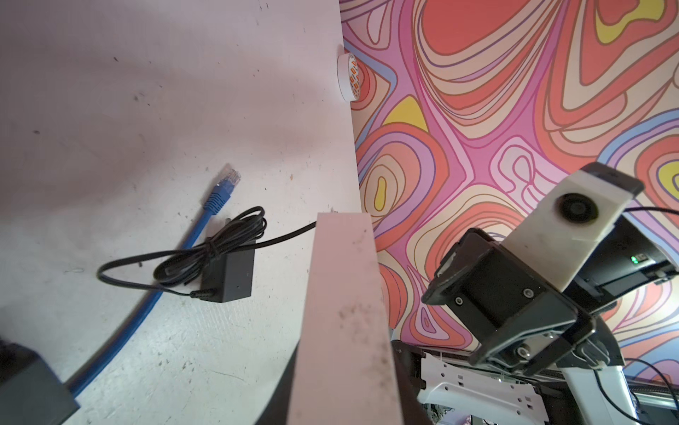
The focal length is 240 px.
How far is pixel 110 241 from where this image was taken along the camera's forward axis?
0.142m

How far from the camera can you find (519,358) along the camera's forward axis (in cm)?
17.4

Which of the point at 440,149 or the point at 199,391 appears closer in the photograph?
the point at 199,391

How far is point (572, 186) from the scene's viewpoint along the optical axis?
152 millimetres

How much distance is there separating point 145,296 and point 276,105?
23.2 centimetres

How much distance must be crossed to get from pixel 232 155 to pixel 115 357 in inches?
6.41

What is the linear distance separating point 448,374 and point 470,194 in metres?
0.380

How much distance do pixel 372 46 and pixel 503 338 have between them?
63.0 centimetres

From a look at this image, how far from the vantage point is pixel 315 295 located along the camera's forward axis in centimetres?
6.8

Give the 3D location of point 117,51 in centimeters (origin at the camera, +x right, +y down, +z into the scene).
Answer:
(-14.0, -9.2, 14.8)

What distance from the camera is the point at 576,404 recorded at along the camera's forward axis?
0.335 metres

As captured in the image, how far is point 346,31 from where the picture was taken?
23.57 inches

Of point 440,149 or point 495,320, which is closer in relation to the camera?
point 495,320

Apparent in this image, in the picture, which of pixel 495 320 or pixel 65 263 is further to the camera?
pixel 495 320

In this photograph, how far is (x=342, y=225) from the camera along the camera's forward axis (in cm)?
9.2

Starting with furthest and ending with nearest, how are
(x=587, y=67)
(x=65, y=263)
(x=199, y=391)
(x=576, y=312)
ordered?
(x=587, y=67)
(x=199, y=391)
(x=576, y=312)
(x=65, y=263)

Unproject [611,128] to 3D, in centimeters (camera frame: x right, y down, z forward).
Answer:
(54.8, -15.3, 48.0)

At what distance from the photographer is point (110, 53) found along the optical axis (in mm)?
145

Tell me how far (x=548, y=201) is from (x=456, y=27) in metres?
0.524

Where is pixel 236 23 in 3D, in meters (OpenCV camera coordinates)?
(-0.108, -0.176, 0.241)

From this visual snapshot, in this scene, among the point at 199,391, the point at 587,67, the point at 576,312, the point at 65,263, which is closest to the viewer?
the point at 65,263

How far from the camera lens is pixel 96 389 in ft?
0.440

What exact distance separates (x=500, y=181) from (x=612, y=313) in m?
0.395
